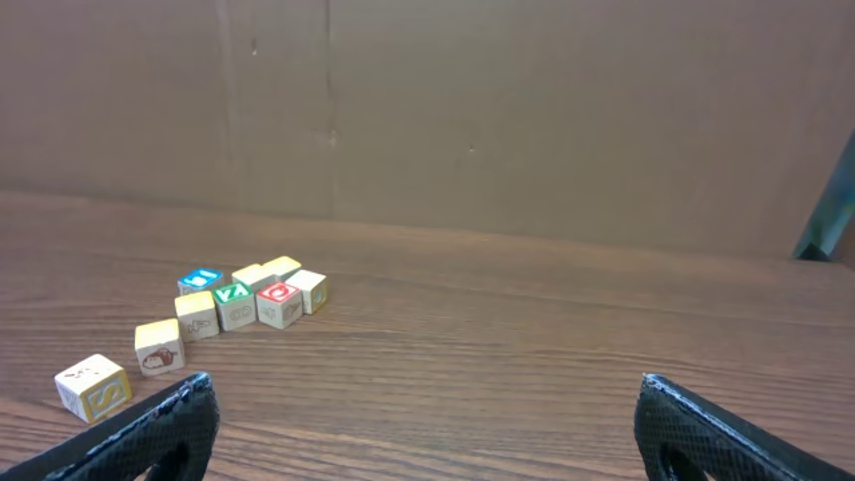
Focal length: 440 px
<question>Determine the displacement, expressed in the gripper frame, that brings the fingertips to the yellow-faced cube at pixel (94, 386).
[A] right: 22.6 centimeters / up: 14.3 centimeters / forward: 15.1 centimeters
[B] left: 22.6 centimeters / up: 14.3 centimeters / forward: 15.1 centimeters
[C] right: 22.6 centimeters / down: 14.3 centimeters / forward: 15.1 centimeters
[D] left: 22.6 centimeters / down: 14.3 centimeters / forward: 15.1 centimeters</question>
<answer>D</answer>
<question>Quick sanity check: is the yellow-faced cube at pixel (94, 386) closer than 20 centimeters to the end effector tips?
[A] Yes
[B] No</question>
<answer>B</answer>
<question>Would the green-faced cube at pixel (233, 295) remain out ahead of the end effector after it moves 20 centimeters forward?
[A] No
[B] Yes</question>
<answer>B</answer>
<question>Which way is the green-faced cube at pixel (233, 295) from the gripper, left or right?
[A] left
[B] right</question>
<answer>A</answer>
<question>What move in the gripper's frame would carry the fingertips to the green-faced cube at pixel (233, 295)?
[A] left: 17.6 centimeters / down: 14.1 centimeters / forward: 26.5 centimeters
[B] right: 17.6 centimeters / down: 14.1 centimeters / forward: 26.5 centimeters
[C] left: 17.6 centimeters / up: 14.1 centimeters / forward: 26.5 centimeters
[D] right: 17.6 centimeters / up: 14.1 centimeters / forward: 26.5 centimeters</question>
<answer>A</answer>
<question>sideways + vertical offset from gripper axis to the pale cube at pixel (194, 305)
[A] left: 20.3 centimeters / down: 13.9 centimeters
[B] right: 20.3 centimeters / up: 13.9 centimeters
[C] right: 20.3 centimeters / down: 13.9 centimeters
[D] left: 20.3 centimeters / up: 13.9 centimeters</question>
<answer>A</answer>
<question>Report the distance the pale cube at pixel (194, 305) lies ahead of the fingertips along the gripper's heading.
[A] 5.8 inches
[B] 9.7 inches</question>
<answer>B</answer>
